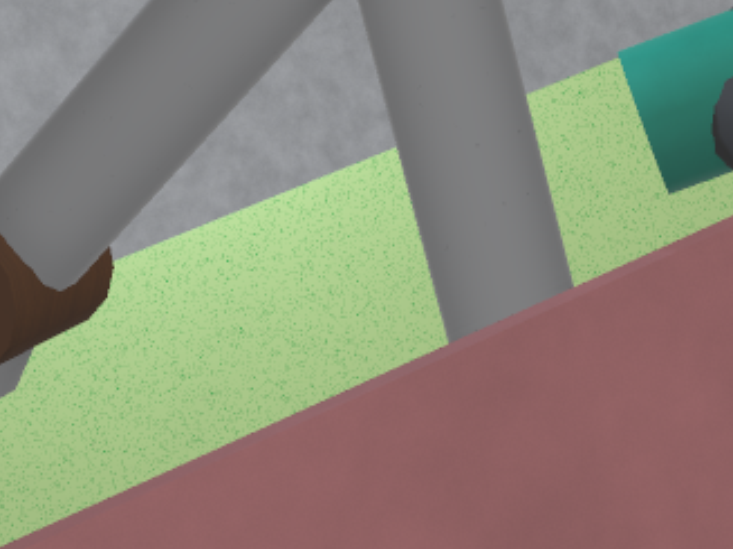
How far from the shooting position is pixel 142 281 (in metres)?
1.670

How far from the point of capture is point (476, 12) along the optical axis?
1.169m

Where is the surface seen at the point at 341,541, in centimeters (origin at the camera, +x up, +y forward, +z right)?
(-7.5, 60.9, -0.7)

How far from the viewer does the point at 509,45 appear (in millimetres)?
1193

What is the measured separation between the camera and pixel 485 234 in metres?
1.183

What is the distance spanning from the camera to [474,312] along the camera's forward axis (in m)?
1.196

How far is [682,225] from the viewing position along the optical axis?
185.0cm

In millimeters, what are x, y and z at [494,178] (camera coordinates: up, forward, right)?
(52, 1179, 69)

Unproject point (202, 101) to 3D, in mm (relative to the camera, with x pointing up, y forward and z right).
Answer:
(98, 1248, -93)

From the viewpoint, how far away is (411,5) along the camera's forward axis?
116.4 centimetres

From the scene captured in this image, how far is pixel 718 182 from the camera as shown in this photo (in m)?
1.866

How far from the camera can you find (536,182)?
1.195m
